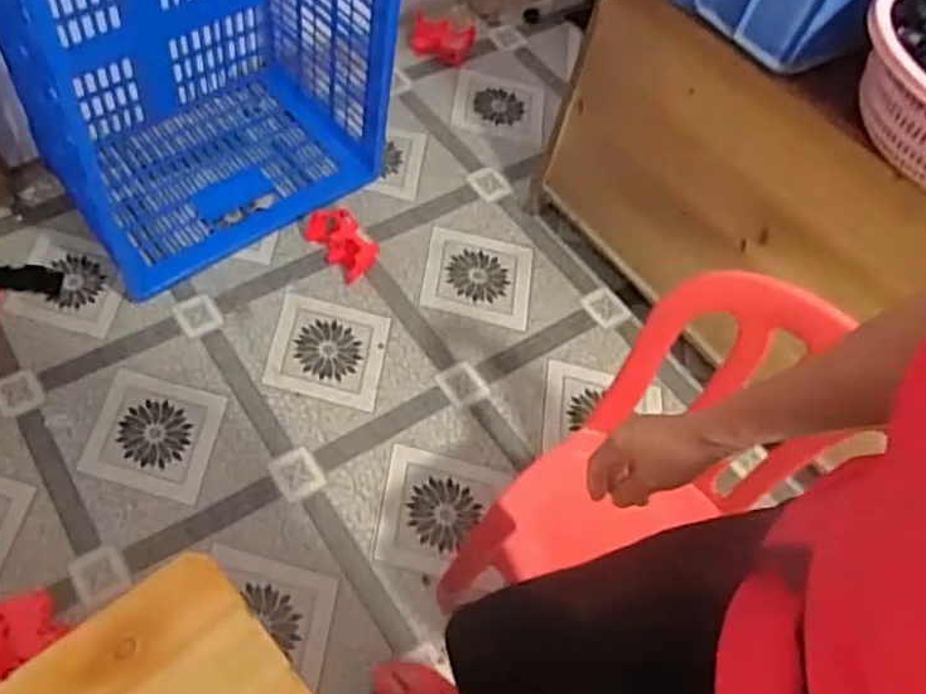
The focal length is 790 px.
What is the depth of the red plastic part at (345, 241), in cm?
163.9
